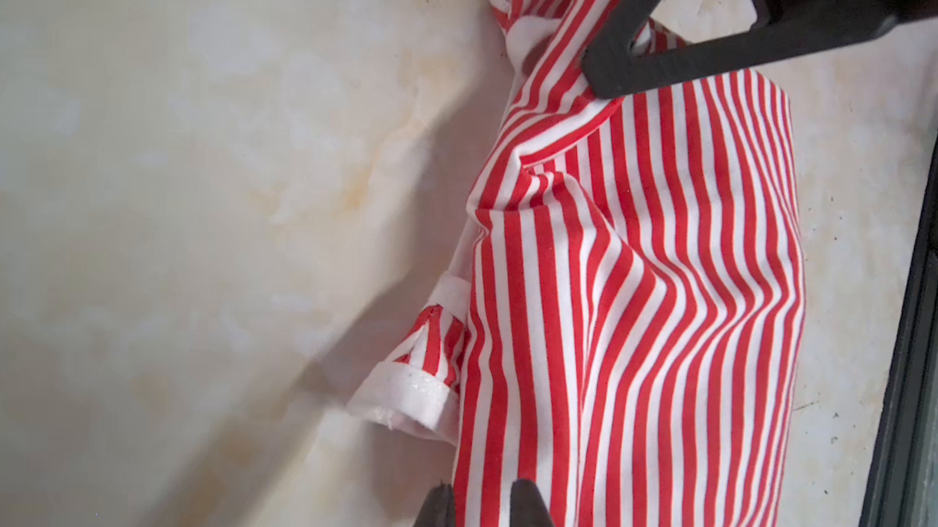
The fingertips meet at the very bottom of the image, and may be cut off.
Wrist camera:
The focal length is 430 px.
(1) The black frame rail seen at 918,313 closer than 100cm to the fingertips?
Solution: yep
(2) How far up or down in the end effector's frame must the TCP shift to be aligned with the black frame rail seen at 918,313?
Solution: 9.5cm down
